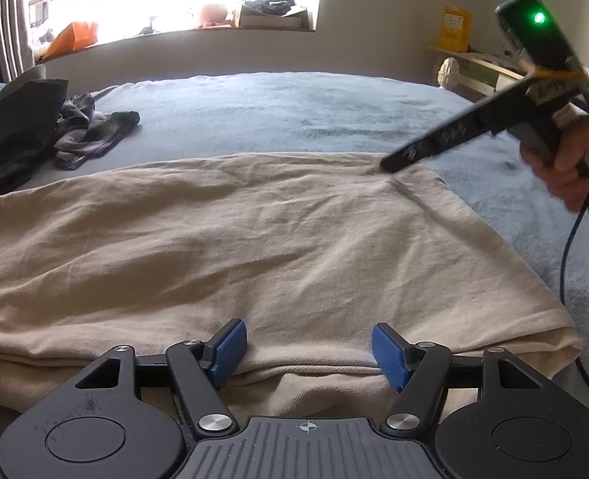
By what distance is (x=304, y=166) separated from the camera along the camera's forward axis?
0.280 meters

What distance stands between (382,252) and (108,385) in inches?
7.03

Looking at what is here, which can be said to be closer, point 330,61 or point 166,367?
point 166,367

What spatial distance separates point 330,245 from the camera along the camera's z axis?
0.208 m

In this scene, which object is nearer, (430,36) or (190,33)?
(190,33)

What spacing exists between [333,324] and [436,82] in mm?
1914

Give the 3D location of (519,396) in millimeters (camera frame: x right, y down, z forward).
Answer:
(57, 39, 58)

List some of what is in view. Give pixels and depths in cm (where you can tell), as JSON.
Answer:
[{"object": "window", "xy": [172, 2]}, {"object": "folded beige garment", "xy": [265, 240], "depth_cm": 20.6}, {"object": "bed", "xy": [308, 103], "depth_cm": 54.6}]

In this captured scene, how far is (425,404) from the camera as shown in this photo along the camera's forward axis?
0.065 metres

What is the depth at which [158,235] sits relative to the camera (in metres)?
0.201

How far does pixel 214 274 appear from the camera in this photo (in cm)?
17.9

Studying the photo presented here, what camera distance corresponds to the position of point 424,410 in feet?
0.205

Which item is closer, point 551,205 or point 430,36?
point 551,205

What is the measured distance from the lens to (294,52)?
1.397 metres

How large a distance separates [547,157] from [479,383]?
19.6 centimetres

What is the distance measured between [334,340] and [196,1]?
2221mm

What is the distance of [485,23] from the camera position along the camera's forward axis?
53.29 inches

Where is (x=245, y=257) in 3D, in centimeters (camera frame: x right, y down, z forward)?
(-3.0, 1.1, 19.3)
